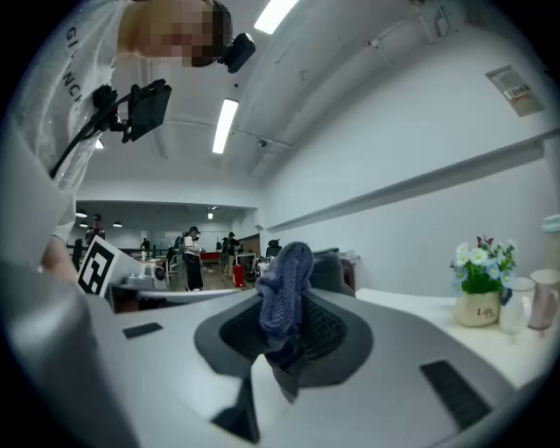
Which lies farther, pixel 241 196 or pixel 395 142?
pixel 241 196

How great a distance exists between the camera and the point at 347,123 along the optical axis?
60.88 inches

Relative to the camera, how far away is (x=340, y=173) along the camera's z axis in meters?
1.738

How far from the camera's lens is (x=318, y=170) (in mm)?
2090

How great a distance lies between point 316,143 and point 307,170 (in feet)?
1.636

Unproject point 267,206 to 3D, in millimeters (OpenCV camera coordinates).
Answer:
(-453, -466, 3687)

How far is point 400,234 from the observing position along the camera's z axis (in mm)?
1164

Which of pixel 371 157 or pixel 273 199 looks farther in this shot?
pixel 273 199

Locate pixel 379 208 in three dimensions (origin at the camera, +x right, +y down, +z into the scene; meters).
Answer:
(1.141, -0.165, 1.369)

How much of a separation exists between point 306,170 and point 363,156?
3.580ft

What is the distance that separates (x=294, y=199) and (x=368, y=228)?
1.555 meters

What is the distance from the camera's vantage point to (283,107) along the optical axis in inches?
71.83

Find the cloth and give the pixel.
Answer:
[285, 294]

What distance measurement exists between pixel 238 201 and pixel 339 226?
9.790 ft

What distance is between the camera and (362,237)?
61.19 inches

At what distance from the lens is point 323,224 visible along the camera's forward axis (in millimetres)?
2121

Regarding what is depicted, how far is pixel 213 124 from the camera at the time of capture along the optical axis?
202.4 centimetres

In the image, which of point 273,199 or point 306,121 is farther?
point 273,199

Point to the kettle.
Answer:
(147, 281)
